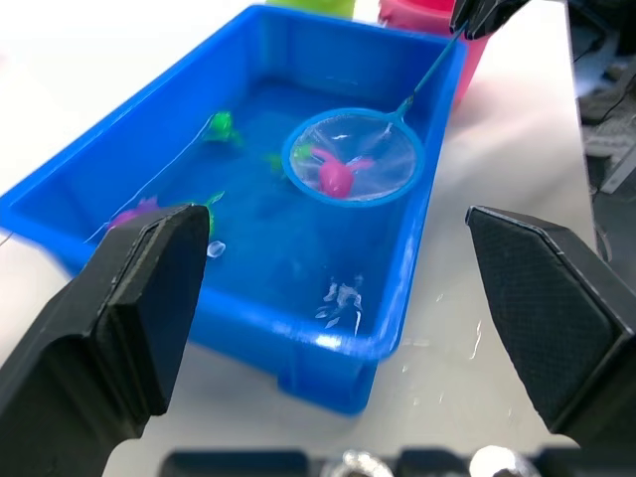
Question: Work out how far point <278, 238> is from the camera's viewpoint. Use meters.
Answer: Its depth is about 0.251 meters.

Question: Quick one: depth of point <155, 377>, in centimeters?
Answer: Close to 6.5 centimeters.

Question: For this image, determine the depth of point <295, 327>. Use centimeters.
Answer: It's about 15.6 centimeters away.

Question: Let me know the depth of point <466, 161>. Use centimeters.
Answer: Around 35.1 centimeters.

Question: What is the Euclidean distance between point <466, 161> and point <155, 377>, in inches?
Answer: About 13.5 inches, straight-line.

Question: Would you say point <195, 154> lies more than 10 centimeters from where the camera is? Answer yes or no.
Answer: yes

